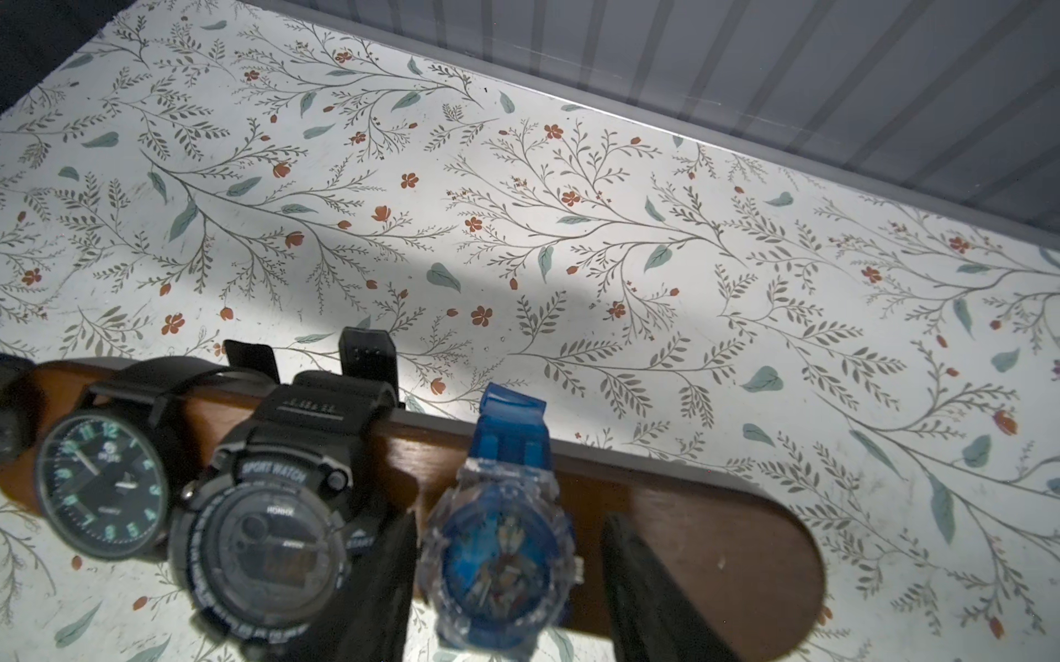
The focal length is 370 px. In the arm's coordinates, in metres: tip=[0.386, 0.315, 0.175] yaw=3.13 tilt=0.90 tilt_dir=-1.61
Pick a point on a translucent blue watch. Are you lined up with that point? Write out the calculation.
Translucent blue watch: at (499, 556)
Where the gripper would land if it went straight down: (516, 536)
Error right in the picture ≈ -0.004 m
Error up in the picture ≈ -0.003 m
Picture right, in the arm's axes = (cos(yaw), sin(yaw)) = (cos(3.13), sin(3.13)) = (-1.000, 0.012)
Picture up, in the arm's axes = (-sin(yaw), cos(yaw)) = (-0.012, -1.000)
Move = error right × picture right + error up × picture up = -0.004 × (-1.000, 0.012) + (-0.003) × (-0.012, -1.000) = (0.004, 0.003) m
Target = tip + move = (0.386, 0.315) + (0.004, 0.003) = (0.390, 0.318) m
Length of the move = √(0.004² + 0.003²) = 0.005 m
Lined up (within 0.02 m)? 0.005 < 0.02, so yes
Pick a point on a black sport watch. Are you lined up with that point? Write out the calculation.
Black sport watch: at (264, 544)
Where the gripper would land if it went straight down: (516, 536)
Error right in the picture ≈ -0.062 m
Error up in the picture ≈ -0.003 m
Picture right, in the arm's axes = (cos(yaw), sin(yaw)) = (cos(3.13), sin(3.13)) = (-1.000, 0.012)
Picture up, in the arm's axes = (-sin(yaw), cos(yaw)) = (-0.012, -1.000)
Move = error right × picture right + error up × picture up = -0.062 × (-1.000, 0.012) + (-0.003) × (-0.012, -1.000) = (0.062, 0.002) m
Target = tip + move = (0.386, 0.315) + (0.062, 0.002) = (0.448, 0.317) m
Length of the move = √(0.062² + 0.002²) = 0.062 m
Lined up (within 0.02 m)? 0.062 ≥ 0.02, so no
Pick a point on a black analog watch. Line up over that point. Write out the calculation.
Black analog watch: at (100, 486)
Where the gripper would land if it went straight down: (516, 536)
Error right in the picture ≈ -0.111 m
Error up in the picture ≈ 0.010 m
Picture right, in the arm's axes = (cos(yaw), sin(yaw)) = (cos(3.13), sin(3.13)) = (-1.000, 0.012)
Picture up, in the arm's axes = (-sin(yaw), cos(yaw)) = (-0.012, -1.000)
Move = error right × picture right + error up × picture up = -0.111 × (-1.000, 0.012) + 0.010 × (-0.012, -1.000) = (0.111, -0.011) m
Target = tip + move = (0.386, 0.315) + (0.111, -0.011) = (0.497, 0.304) m
Length of the move = √(0.111² + (-0.011)²) = 0.112 m
Lined up already (within 0.02 m)? 0.112 ≥ 0.02, so no
